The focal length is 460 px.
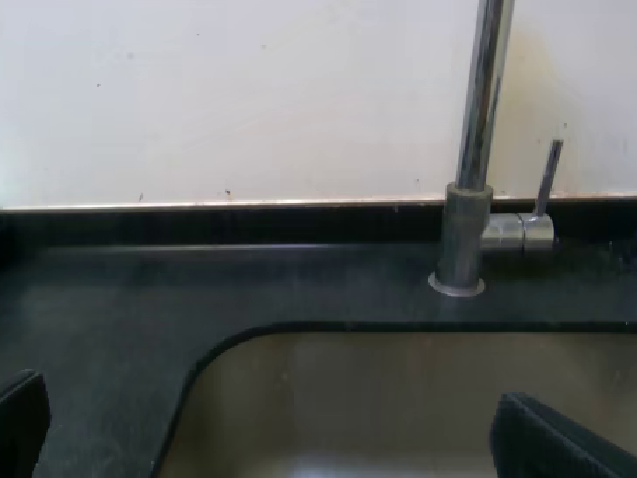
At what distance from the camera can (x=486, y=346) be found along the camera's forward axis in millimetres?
369

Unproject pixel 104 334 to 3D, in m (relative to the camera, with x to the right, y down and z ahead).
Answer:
(-0.183, 0.081, 0.373)

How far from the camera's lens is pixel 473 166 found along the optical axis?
391 millimetres

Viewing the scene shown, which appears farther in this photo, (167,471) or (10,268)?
(10,268)

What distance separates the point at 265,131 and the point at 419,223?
0.608ft

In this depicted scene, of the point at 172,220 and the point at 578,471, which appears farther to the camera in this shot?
the point at 172,220

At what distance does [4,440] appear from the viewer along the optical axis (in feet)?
0.246

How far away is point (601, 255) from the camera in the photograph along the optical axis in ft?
1.550

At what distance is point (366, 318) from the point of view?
38.1 centimetres

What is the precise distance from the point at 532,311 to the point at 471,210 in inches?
3.75

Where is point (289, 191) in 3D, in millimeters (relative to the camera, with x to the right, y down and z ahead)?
(-33, -51, 496)

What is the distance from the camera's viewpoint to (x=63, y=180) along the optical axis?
483mm

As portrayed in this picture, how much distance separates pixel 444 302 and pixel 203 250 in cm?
25.2

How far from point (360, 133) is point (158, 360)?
11.46 inches

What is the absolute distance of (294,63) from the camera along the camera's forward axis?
0.444 metres

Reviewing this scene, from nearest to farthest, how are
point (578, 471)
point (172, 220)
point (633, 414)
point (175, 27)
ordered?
point (578, 471)
point (633, 414)
point (175, 27)
point (172, 220)

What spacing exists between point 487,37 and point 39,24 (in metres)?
0.403

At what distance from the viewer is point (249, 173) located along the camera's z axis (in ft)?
1.598

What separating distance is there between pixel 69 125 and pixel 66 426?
0.316 m

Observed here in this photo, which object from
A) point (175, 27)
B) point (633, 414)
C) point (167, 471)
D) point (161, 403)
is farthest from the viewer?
point (175, 27)

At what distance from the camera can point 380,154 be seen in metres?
0.484

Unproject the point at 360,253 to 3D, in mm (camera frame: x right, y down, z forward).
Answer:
(42, 15, 480)

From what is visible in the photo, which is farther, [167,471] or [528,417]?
[167,471]
